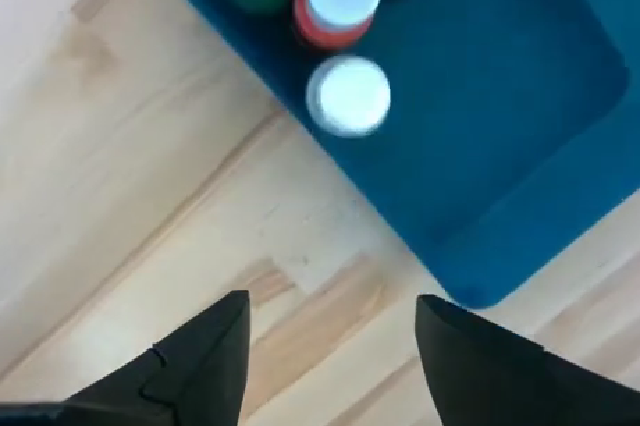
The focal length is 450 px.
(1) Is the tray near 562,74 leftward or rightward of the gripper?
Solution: Going by the photo, right.
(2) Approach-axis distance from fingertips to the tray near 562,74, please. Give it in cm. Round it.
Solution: Roughly 19 cm.
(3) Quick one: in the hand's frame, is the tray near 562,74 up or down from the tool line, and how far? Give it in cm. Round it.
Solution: Go 5 cm up.
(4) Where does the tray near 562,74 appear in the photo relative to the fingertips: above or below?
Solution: The tray near 562,74 appears above the fingertips in the photo.
